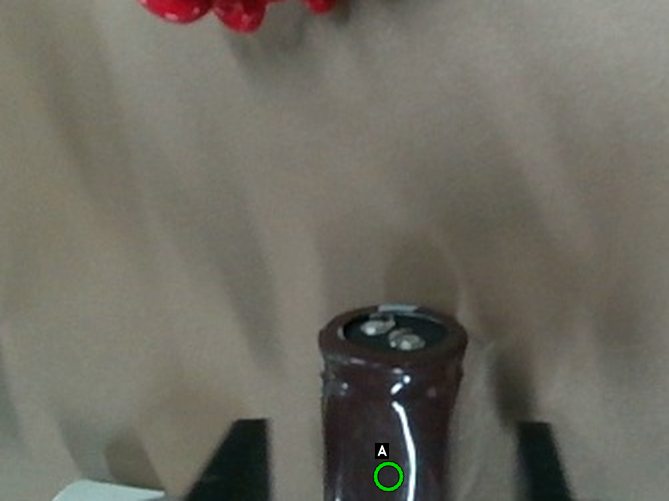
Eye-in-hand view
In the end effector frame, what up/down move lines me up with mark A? up: 9 millimetres
